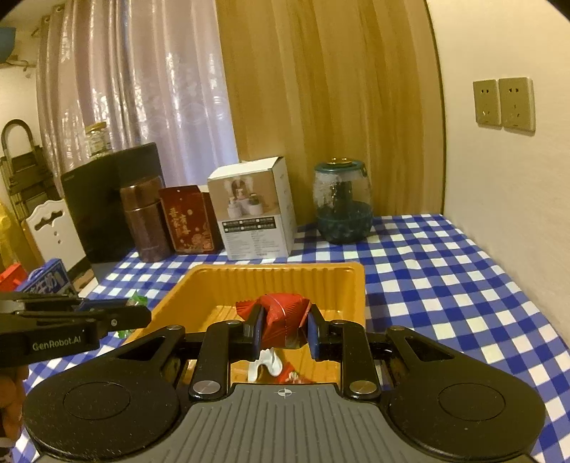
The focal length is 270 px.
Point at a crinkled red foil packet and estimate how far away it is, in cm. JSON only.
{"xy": [285, 309], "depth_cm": 13.0}
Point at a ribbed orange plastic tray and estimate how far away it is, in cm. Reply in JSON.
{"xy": [205, 298], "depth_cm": 41.5}
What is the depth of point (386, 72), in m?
0.48
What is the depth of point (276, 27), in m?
0.44
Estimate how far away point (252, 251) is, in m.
0.55
